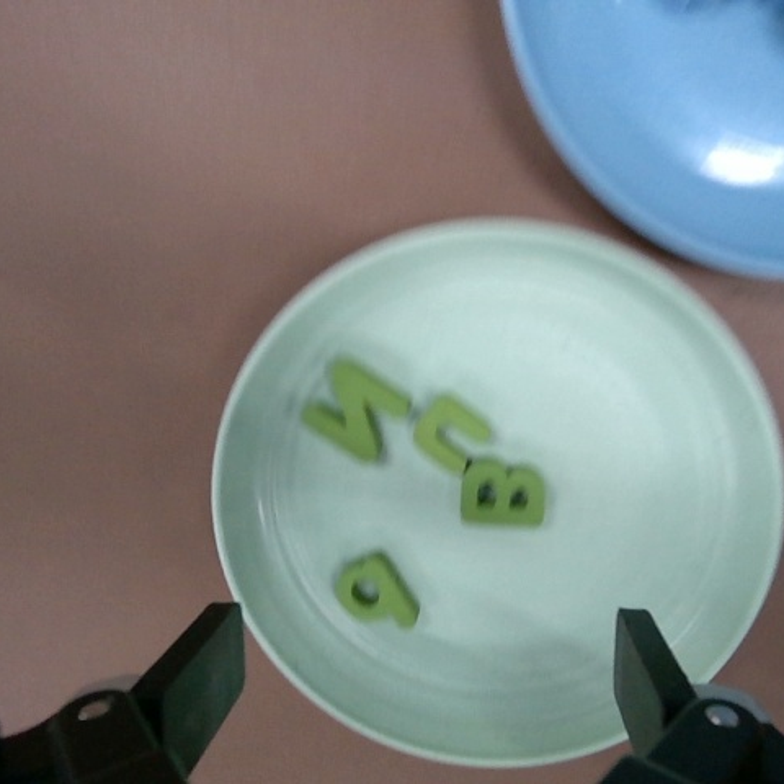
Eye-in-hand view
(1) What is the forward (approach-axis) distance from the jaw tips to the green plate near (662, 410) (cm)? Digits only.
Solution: 6.6
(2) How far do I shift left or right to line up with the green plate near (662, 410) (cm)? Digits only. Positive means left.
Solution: -7.8
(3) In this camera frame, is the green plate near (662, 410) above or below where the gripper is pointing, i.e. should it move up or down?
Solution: up
